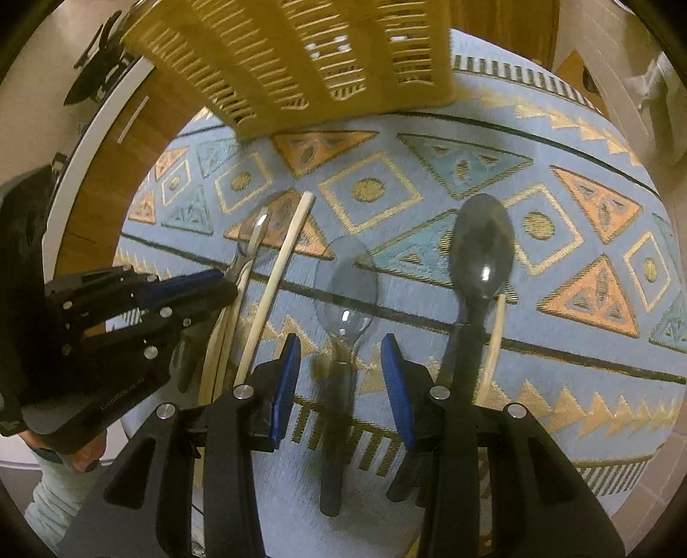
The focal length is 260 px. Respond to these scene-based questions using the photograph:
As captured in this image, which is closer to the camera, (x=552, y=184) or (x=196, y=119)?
(x=552, y=184)

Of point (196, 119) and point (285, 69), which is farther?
point (196, 119)

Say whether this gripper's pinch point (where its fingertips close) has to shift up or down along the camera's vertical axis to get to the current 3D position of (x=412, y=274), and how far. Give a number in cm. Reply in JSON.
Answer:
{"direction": "up", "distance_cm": 4.0}

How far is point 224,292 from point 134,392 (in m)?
0.085

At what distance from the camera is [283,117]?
166 millimetres

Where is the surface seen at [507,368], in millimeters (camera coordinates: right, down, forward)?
(83, 44, 109)

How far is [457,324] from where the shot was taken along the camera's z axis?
12.2 centimetres

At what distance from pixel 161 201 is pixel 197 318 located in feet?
0.587

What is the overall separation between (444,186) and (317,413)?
0.148 m

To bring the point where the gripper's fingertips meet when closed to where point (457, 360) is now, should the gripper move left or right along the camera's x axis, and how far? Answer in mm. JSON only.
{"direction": "right", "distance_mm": 55}

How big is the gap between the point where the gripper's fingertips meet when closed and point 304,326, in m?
0.031

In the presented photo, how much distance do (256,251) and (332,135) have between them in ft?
0.315

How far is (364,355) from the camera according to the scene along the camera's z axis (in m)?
0.134

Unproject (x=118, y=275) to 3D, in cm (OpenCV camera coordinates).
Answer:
(-14.8, -0.3, 12.8)

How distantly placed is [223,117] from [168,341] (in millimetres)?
171

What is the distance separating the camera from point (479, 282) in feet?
0.365

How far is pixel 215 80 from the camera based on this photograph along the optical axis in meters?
0.124

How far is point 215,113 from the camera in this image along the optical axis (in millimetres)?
160

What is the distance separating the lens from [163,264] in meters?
0.202

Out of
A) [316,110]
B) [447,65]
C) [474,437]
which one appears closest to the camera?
[474,437]

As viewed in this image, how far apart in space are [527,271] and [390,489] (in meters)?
0.142

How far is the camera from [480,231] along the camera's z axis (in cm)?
11.1

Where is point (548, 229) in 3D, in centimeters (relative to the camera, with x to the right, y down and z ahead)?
(11.4, -2.8, 11.3)

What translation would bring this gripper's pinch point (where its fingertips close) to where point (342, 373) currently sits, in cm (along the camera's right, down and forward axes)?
(-0.1, 1.2, 0.3)

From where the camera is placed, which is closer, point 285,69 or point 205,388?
point 285,69

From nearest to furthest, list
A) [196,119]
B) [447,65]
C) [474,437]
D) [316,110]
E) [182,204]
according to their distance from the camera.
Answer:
1. [474,437]
2. [447,65]
3. [316,110]
4. [182,204]
5. [196,119]

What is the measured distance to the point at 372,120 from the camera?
0.159m
